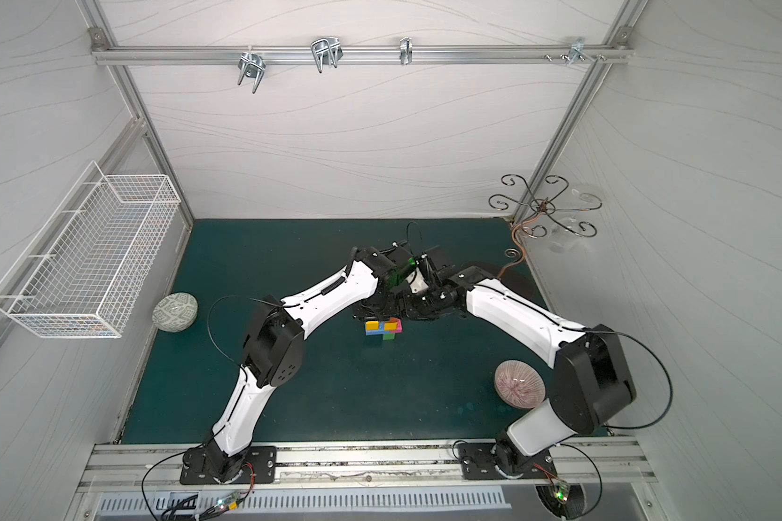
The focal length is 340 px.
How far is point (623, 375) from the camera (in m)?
0.470
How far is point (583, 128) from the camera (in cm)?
94.6
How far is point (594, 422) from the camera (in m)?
0.449
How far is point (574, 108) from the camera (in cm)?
93.5
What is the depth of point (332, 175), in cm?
113.6
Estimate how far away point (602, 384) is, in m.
0.469
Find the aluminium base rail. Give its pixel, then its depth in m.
(623, 462), 0.763 m
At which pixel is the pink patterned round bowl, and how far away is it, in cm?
(520, 385), 84.7 cm
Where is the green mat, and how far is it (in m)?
(469, 377), 0.842 m
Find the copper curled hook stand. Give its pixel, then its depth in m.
(537, 208), 0.825 m
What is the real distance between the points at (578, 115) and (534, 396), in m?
0.757
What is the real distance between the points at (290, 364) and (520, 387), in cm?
62.9
